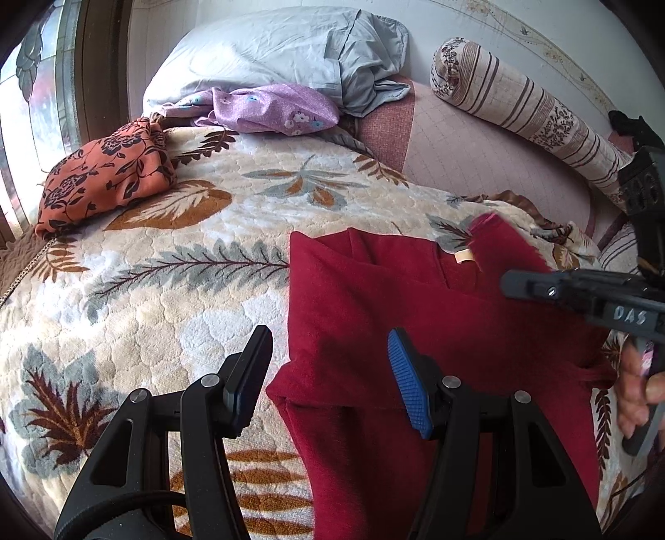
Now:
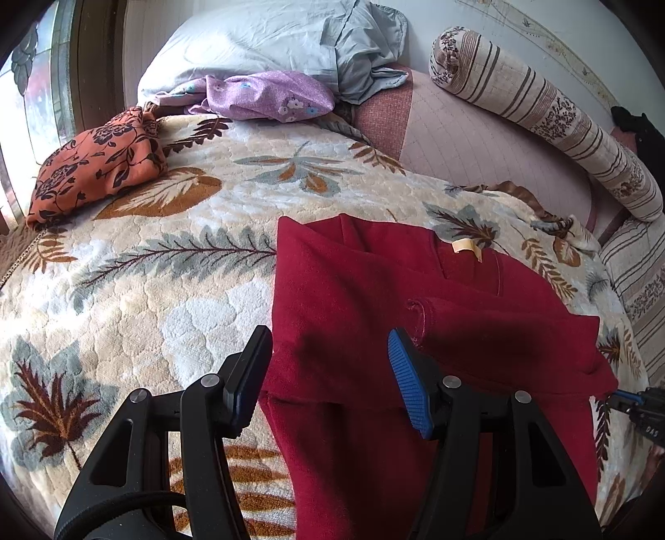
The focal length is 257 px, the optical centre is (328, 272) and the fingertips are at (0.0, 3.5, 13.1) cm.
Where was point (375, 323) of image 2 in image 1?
[382, 331]
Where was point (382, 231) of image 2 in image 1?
[388, 243]
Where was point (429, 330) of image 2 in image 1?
[433, 336]
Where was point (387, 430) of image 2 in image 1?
[397, 431]
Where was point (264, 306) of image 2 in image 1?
[278, 317]
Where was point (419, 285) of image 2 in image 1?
[424, 295]
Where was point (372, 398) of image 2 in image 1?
[382, 402]
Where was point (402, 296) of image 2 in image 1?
[407, 305]
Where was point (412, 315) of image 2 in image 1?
[417, 323]
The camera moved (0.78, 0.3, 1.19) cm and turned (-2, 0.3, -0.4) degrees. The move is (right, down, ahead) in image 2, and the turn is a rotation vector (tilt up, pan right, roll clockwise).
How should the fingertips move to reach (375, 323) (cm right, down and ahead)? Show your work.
Same point in image 1: (382, 331)
Lens distortion: small
With the camera's turn undone = (382, 331) rotated by (2, -0.3, 0.4) degrees = (380, 322)
Shift in x = 380 − 375 = 5 px, too small to triangulate
Depth by eye ≈ 17.3 cm
Right of the camera = (x − centre x) × depth ÷ focal length = (375 − 328) × 17.3 ÷ 257 = 3.2 cm
Down from the camera = (y − centre y) × depth ÷ focal length = (323 − 272) × 17.3 ÷ 257 = 3.4 cm
Offset = (right, down, depth) − fingertips = (3.2, 3.4, 17.3) − (0.0, 3.5, 13.1) = (3.2, -0.1, 4.2) cm
If I closed now, would that point be between the fingertips? no
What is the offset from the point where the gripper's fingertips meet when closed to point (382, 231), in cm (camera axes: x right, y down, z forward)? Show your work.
Same point in image 1: (388, 243)
Lens distortion: small
With the camera's turn undone = (388, 243) rotated by (2, -0.3, 0.4) degrees = (387, 234)
Shift in x = 387 − 382 = 5 px, too small to triangulate
Depth by eye ≈ 26.0 cm
Right of the camera ≈ 5.6 cm
Down from the camera ≈ -4.3 cm
Offset = (right, down, depth) − fingertips = (5.6, -4.3, 26.0) − (0.0, 3.5, 13.1) = (5.6, -7.8, 12.9) cm
If I closed now, would that point be between the fingertips? no
